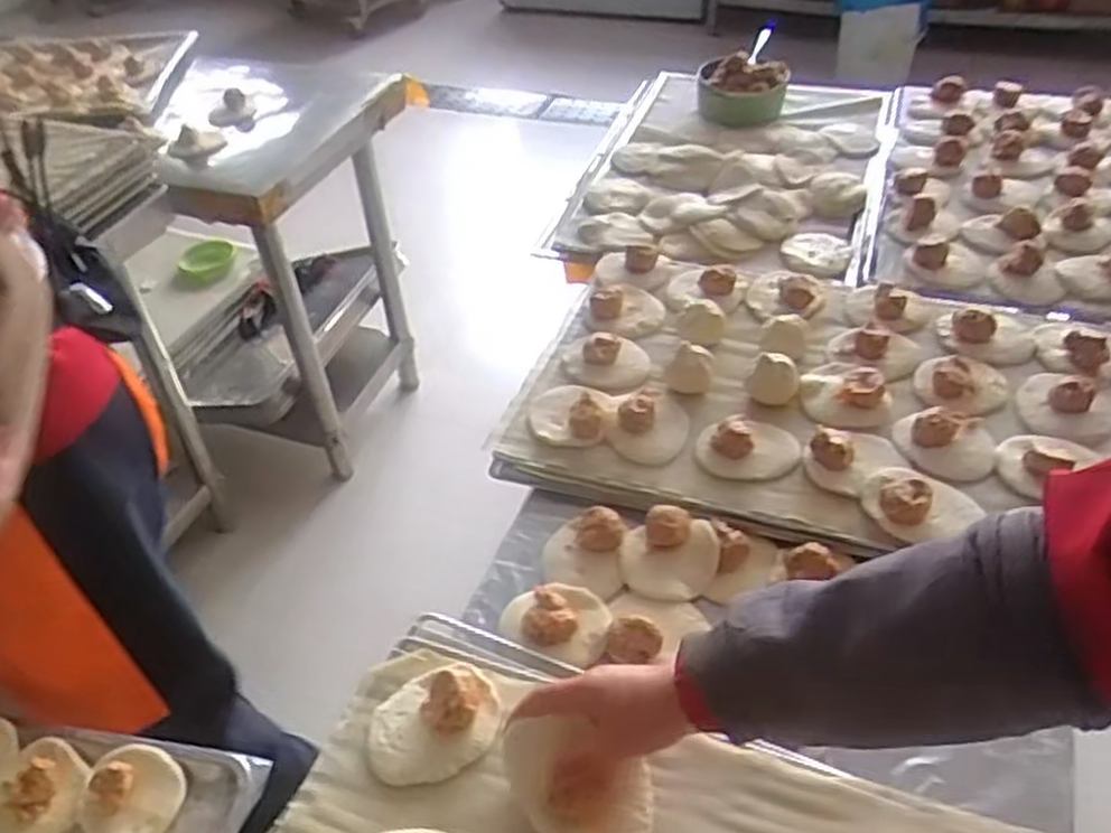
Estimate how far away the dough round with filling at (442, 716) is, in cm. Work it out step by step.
Endpoints: (368, 724), (501, 724)
True size ≈ 10.0 cm
Size in the image = 501 - 368 = 133 px
Focal length ≈ 890 px
Depth = focal length * true size / size in the image = 890 * 10.0 / 133 = 66.9 cm
